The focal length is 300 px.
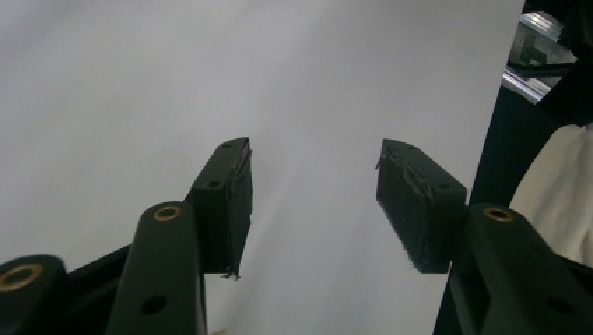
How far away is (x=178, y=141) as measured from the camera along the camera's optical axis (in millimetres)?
175

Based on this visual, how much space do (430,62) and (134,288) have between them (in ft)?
0.85

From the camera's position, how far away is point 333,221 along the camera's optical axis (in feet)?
0.59

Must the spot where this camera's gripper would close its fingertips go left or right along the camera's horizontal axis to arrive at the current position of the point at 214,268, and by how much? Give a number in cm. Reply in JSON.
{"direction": "left", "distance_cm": 3.2}

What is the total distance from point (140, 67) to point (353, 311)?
0.19 meters

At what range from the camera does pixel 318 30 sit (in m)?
0.23

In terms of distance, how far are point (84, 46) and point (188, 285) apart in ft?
0.62

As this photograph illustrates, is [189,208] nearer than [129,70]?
Yes

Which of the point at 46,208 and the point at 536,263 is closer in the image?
the point at 536,263

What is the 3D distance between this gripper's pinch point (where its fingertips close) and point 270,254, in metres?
0.07

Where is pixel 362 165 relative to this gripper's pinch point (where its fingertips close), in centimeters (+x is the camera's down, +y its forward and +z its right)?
(-0.3, 8.6, 3.3)

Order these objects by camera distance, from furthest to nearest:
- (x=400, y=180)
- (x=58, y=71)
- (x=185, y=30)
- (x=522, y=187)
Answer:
1. (x=522, y=187)
2. (x=185, y=30)
3. (x=58, y=71)
4. (x=400, y=180)

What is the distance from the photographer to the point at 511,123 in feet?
1.13

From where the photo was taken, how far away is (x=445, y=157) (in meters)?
0.22

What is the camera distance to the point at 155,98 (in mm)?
180

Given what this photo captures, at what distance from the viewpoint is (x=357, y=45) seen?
23.2 centimetres

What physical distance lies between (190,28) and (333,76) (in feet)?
0.34

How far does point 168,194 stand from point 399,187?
0.12 metres

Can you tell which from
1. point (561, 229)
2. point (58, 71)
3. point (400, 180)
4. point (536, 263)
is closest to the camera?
point (536, 263)

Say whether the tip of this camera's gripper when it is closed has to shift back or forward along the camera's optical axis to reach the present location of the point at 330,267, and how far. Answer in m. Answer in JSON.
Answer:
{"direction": "forward", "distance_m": 0.059}

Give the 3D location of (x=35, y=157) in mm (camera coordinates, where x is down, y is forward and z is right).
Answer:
(-6, 155, -134)

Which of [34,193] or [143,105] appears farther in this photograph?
[143,105]

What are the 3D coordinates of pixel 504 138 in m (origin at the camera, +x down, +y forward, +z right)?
(-0.032, 0.331, 0.228)

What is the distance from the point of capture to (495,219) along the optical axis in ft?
0.23

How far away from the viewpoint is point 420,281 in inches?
7.11

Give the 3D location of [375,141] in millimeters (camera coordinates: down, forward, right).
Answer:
(-18, 206, 54)

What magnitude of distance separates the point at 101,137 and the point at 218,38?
9.8 cm
